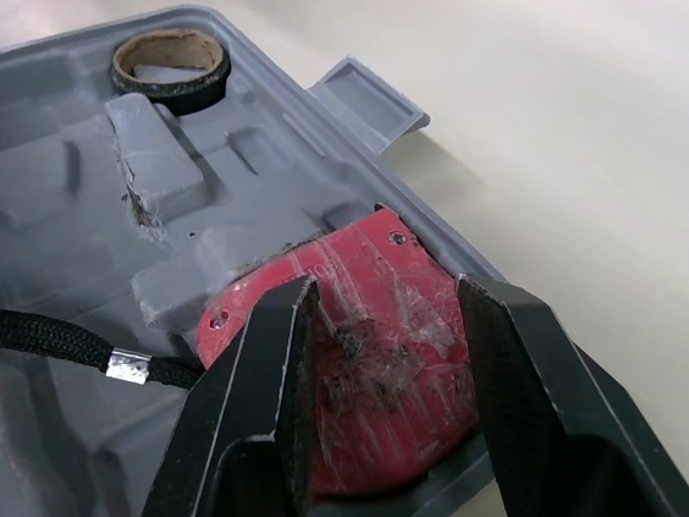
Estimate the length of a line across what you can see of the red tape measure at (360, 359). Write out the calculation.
Real span: about 5.4 cm
Edges: (275, 257), (441, 456)
Span in pixels = sqrt((441 - 275)^2 + (456 - 257)^2) = 259 px
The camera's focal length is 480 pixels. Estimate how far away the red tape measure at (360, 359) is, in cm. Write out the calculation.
Depth = focal length * real span / span in pixels = 480 * 5.4 / 259 = 10.0 cm
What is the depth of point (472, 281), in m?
0.091
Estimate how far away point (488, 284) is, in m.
0.088
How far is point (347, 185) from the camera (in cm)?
13.7
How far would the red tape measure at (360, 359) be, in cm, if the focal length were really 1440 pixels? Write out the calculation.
Depth = focal length * real span / span in pixels = 1440 * 5.4 / 259 = 30.0 cm
